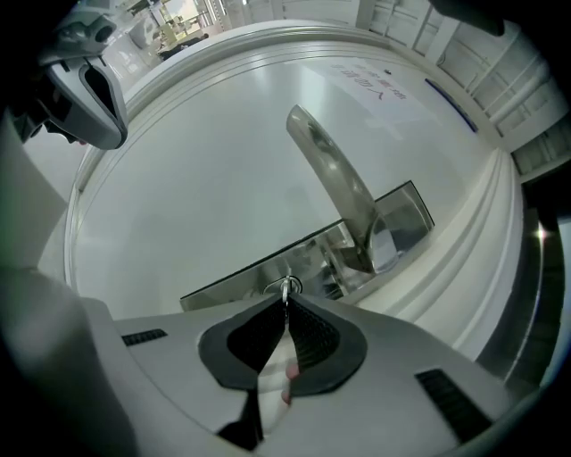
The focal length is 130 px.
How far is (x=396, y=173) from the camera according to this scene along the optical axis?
0.142 metres

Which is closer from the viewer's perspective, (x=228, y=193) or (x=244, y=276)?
(x=244, y=276)

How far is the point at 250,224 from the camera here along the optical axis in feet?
0.470

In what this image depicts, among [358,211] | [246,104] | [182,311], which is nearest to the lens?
[358,211]

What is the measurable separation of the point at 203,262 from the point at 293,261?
0.103m

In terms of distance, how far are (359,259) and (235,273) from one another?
119mm

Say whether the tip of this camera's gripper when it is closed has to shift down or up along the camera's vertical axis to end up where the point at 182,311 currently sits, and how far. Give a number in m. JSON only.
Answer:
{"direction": "down", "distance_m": 0.052}

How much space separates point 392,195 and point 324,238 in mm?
102

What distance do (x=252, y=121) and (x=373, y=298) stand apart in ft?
0.906

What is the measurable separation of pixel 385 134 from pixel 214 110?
30.0 cm

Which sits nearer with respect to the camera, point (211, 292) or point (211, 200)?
point (211, 292)

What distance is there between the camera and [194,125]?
18.3 centimetres

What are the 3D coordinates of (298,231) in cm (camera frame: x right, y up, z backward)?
(1.2, -0.4, -13.9)

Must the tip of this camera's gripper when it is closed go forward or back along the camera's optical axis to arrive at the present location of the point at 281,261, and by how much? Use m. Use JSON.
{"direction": "forward", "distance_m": 0.022}

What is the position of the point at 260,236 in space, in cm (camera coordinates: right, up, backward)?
(-2.8, -0.9, -14.0)

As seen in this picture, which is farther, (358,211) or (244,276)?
(244,276)

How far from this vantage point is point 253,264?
0.135 meters

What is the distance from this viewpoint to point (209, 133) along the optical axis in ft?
0.572

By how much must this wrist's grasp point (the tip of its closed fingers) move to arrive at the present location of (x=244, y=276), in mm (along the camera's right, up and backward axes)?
(-36, 4, -24)

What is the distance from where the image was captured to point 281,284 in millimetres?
126

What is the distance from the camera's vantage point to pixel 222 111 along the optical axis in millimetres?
183

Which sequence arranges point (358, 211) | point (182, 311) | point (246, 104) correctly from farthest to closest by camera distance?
point (246, 104), point (182, 311), point (358, 211)

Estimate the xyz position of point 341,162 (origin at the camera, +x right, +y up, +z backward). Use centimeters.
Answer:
(3.4, 4.1, -7.6)

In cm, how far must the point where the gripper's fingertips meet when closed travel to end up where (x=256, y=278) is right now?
3.2

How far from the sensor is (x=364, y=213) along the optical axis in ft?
0.234

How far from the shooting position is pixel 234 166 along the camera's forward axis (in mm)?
158

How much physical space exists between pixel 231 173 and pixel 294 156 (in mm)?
82
